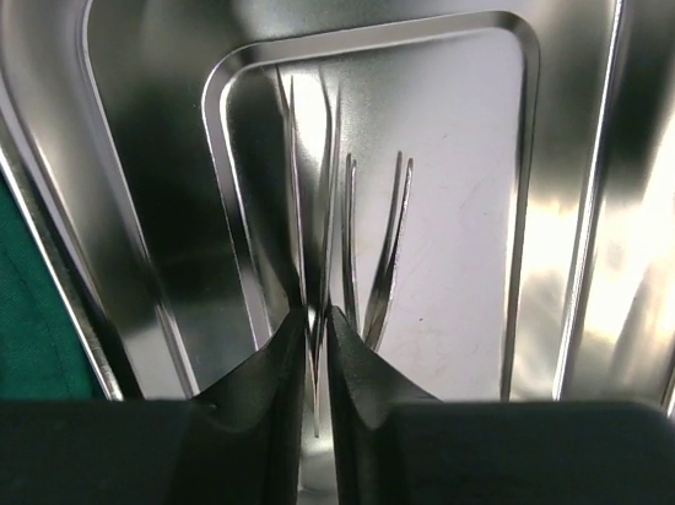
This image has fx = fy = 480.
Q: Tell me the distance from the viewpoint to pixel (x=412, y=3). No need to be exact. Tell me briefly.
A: Pixel (x=412, y=3) lies at roughly 0.12 meters from the camera.
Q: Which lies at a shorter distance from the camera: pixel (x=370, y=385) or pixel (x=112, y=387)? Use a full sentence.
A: Of pixel (x=370, y=385) and pixel (x=112, y=387), the lower depth value goes to pixel (x=370, y=385).
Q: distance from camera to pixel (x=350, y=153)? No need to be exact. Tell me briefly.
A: The depth of pixel (x=350, y=153) is 0.13 meters.
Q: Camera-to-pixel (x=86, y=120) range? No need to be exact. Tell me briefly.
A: By my estimate, pixel (x=86, y=120) is 0.11 meters from the camera.
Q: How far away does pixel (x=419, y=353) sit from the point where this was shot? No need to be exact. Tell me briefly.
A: From the lens, pixel (x=419, y=353) is about 0.17 meters away.
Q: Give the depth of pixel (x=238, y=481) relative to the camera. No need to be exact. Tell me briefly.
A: The camera depth at pixel (x=238, y=481) is 0.05 meters.
